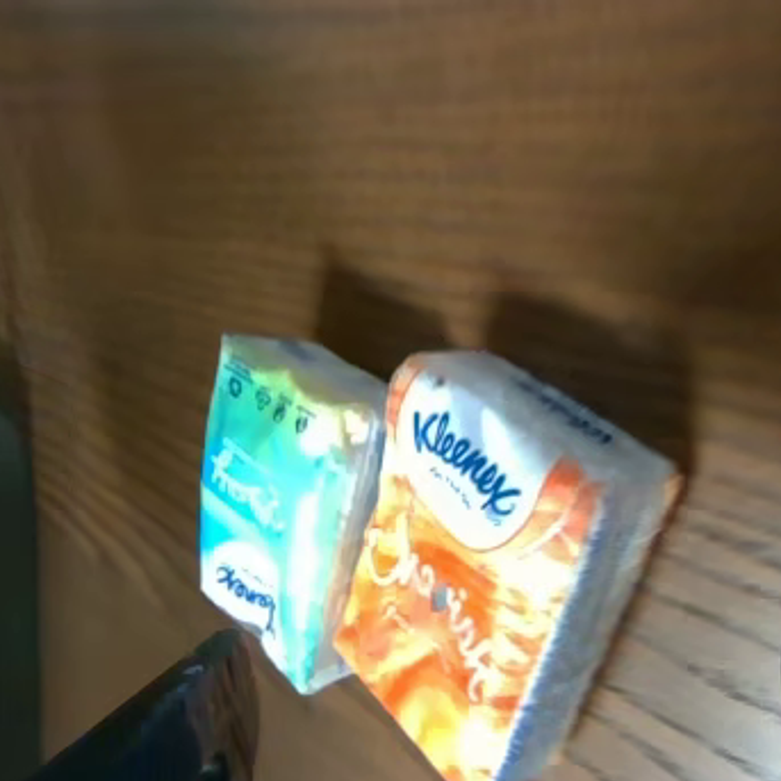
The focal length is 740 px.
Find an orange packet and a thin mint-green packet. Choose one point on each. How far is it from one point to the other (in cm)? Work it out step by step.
Orange packet: at (529, 492), depth ≈ 12.4 cm
Thin mint-green packet: at (294, 420), depth ≈ 16.2 cm
Gap in the image plane ≈ 5.1 cm
Depth gap = 16.2 - 12.4 = 3.8 cm
Distance = √(gap in the image plane² + depth gap²) = √(5.1² + 3.8²) = 6.4 cm
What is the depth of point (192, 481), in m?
0.261
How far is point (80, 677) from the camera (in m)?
0.351
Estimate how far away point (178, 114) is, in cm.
24.6
